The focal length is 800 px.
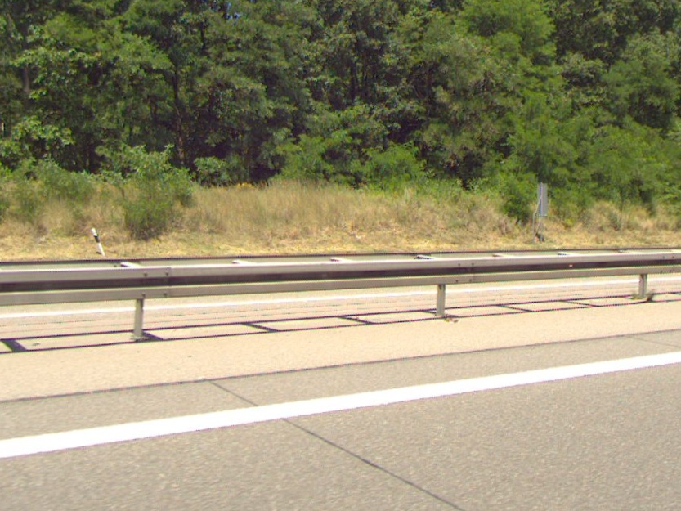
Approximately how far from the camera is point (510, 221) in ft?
129

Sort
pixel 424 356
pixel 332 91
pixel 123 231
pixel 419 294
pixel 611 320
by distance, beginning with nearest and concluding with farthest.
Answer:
pixel 424 356
pixel 611 320
pixel 419 294
pixel 123 231
pixel 332 91

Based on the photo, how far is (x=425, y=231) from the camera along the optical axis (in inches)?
1416

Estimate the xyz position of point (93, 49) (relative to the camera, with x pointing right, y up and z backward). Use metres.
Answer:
(-11.72, 9.36, -36.87)

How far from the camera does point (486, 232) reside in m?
38.1

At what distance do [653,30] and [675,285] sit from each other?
207 ft

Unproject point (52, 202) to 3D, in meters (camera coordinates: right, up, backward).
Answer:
(-10.28, 1.80, -28.04)

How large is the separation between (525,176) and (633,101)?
28.6 meters

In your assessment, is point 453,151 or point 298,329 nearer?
point 298,329

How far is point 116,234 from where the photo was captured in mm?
28267

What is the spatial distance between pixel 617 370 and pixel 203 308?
5153 millimetres

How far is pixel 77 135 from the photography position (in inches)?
1569

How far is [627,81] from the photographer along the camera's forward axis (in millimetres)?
62576

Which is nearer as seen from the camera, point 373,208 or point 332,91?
point 373,208

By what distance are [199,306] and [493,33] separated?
145 ft

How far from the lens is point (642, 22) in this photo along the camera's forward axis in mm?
70182

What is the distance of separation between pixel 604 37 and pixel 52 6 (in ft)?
140

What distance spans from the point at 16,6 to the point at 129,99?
9.42 m

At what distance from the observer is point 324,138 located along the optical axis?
123 ft

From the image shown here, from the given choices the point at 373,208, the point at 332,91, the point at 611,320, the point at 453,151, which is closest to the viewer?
the point at 611,320

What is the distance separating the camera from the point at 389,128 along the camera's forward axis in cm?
5169

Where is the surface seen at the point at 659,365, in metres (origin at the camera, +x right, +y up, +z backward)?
(2.77, -0.91, -7.33)

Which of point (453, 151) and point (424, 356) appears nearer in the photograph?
point (424, 356)
